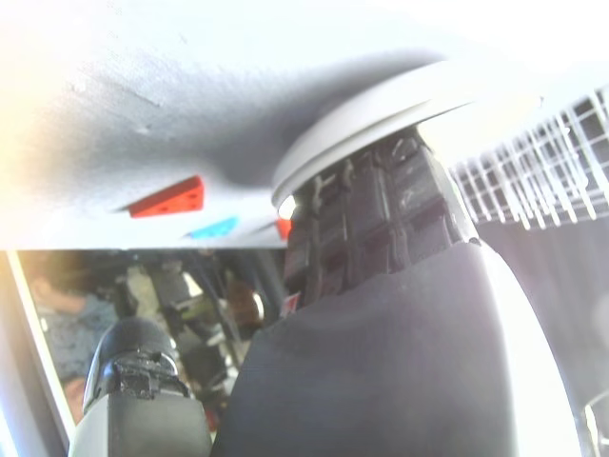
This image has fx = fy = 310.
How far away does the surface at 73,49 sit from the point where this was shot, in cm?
Approximately 8.4 cm.
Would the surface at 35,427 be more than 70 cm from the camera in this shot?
Nope.
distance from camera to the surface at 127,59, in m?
Approximately 0.095 m.
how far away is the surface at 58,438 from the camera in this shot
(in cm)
Approximately 40.4 cm.
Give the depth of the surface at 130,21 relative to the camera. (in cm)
Approximately 8.4 cm.
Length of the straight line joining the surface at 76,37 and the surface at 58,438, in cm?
Approximately 53.6 cm.
